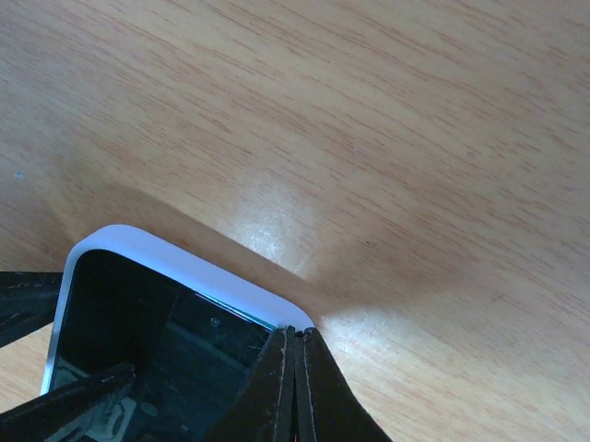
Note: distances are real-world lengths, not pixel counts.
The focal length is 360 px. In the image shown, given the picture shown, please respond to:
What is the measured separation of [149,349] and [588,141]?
0.12m

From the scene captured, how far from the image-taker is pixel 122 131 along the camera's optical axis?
9.7 centimetres

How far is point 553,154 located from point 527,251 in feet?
0.08

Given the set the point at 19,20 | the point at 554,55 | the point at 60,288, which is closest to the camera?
the point at 554,55

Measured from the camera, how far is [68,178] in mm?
106

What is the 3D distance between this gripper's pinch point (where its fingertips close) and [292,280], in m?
0.02

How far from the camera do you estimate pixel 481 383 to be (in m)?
0.10

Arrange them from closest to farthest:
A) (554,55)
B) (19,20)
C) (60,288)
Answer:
(554,55) → (19,20) → (60,288)

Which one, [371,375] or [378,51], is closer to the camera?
[378,51]

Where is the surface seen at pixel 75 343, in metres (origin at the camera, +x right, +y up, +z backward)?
(-0.068, -0.039, -0.112)

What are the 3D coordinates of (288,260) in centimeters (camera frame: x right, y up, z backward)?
(-0.1, -1.1, -10.0)

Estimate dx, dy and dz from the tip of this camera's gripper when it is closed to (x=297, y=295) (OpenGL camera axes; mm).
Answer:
(1, 12, -8)

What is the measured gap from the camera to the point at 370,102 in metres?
0.08

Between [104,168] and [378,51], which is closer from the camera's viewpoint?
[378,51]

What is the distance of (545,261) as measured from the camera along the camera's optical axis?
85 millimetres

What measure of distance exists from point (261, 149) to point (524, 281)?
72 mm

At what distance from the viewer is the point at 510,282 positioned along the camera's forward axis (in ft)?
0.29

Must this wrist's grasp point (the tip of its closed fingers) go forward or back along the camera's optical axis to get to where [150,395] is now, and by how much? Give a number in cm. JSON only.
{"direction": "forward", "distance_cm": 1.8}

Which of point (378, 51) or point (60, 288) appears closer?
point (378, 51)

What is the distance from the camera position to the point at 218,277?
99mm

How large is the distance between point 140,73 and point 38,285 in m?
0.07

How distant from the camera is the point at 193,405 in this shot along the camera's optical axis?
11.2cm

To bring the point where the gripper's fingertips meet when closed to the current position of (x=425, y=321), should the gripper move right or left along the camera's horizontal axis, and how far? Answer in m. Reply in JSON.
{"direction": "right", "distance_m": 0.035}

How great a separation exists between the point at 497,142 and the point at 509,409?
0.252 feet

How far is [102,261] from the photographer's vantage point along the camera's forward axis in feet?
0.32

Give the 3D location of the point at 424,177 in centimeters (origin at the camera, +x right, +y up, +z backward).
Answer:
(3.1, 1.0, -8.4)
